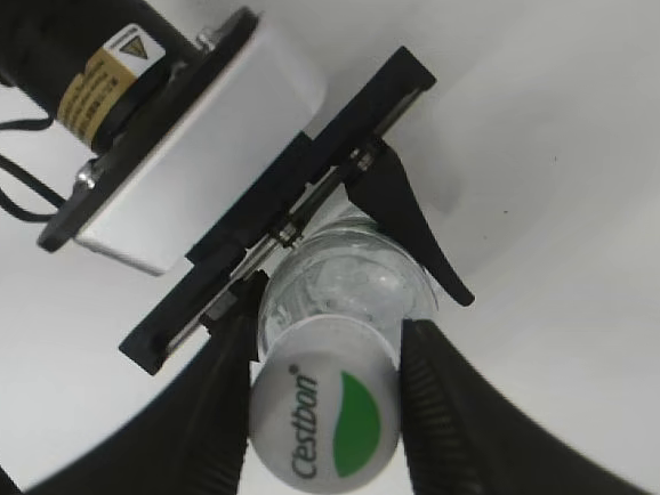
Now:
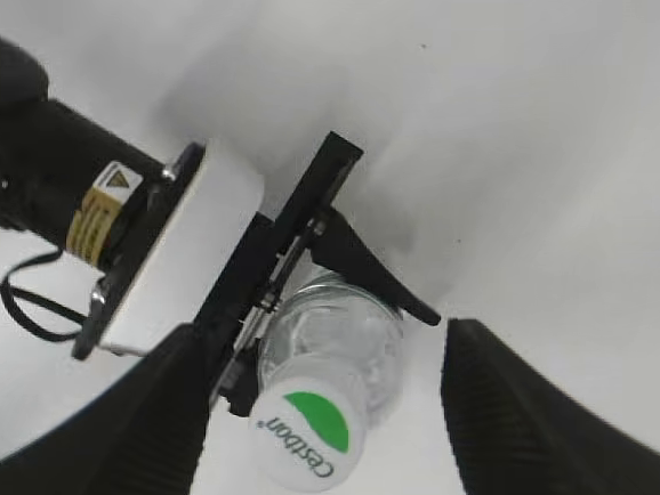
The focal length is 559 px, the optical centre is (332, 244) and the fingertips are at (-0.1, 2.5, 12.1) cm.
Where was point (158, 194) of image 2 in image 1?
[185, 69]
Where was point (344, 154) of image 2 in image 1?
[411, 78]
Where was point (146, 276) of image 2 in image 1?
[151, 170]
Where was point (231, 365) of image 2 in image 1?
[221, 294]
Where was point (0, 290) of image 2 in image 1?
out of view
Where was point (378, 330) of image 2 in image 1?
[410, 296]
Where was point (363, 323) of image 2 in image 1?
[394, 285]
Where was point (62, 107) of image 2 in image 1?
out of view
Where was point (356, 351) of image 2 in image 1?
[379, 319]
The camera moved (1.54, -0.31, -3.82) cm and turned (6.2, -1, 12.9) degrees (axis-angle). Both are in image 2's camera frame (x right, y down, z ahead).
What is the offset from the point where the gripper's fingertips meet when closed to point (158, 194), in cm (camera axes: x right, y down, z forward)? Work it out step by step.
Match in image 1: (185, 69)
Lens distortion: small
With the camera's turn undone = (185, 69) rotated by (-6.2, 1, -12.9) degrees = (171, 168)
Parallax in y = 168 - 194 = -26 px
Pixels from centre = 168 - 244 = -76 px
Depth = (focal length * move down - pixels from centre * move ahead) / parallax = (559 * (-0.31) - (-76) * (-3.82)) / (-26) = (-173.29 - 290.32) / (-26) = -463.61 / (-26) = 17.8 cm
Right of the camera = (x - centre x) * depth / focal length = (158 - 332) * 17.8 / 559 = -5.5 cm
Down from the camera = (y - centre y) * depth / focal length = (194 - 244) * 17.8 / 559 = -1.6 cm
Offset = (right, down, depth) - fingertips = (-5.5, -1.6, 17.8) - (-0.1, 2.5, 12.1) = (-5.4, -4.1, 5.7) cm
Is that point where the fingertips would close? no
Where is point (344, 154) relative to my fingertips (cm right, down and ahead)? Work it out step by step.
Match in image 1: (411, 78)
Lens distortion: small
With the camera's turn undone = (411, 78) rotated by (-6.2, 1, -12.9) degrees = (387, 127)
Parallax in x = 387 - 344 = 43 px
Pixels from centre = 387 - 332 = 55 px
Depth = (focal length * move right - pixels from centre * move ahead) / parallax = (559 * 1.54 - 55 * (-3.82)) / 43 = (860.86 - (-210.1)) / 43 = 1070.96 / 43 = 24.9 cm
Right of the camera = (x - centre x) * depth / focal length = (344 - 332) * 24.9 / 559 = 0.5 cm
Down from the camera = (y - centre y) * depth / focal length = (154 - 244) * 24.9 / 559 = -4.0 cm
Offset = (right, down, depth) - fingertips = (0.5, -4.0, 24.9) - (-0.1, 2.5, 12.1) = (0.6, -6.5, 12.8) cm
Is that point where the fingertips would close? no
